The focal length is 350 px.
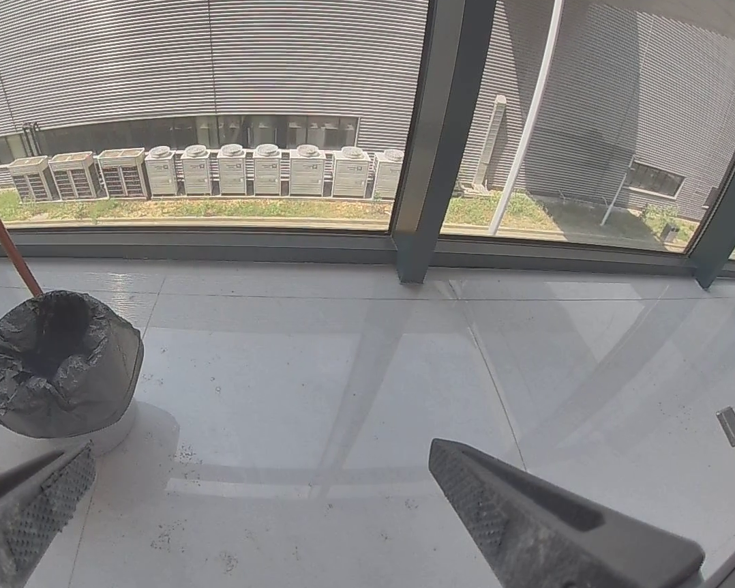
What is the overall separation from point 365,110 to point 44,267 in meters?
1.02

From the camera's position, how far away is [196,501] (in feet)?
1.62

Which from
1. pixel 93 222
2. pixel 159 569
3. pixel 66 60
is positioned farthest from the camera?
pixel 93 222

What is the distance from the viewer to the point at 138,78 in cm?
63.6

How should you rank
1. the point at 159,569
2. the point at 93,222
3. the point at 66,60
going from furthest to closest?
the point at 93,222 → the point at 66,60 → the point at 159,569

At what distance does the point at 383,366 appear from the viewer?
78.8cm

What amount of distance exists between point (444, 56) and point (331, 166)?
1.275 feet

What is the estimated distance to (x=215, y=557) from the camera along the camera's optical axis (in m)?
0.44

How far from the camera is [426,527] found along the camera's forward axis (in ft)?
1.83

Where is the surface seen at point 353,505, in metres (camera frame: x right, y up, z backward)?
(-0.007, -0.356, -0.562)

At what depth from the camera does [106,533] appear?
407 millimetres

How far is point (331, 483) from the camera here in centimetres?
58.1

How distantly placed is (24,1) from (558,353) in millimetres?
1605

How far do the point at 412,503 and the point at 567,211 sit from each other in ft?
3.38

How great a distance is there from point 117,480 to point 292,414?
347 mm

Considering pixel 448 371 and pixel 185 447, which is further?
pixel 448 371

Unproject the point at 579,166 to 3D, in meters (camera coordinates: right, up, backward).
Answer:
(0.686, 0.381, -1.054)

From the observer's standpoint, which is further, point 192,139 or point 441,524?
point 192,139

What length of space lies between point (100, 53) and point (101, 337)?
700 mm

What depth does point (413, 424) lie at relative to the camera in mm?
700

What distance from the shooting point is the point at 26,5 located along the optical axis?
41.8cm

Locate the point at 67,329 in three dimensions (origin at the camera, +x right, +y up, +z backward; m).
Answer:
(-0.496, -0.069, -0.458)
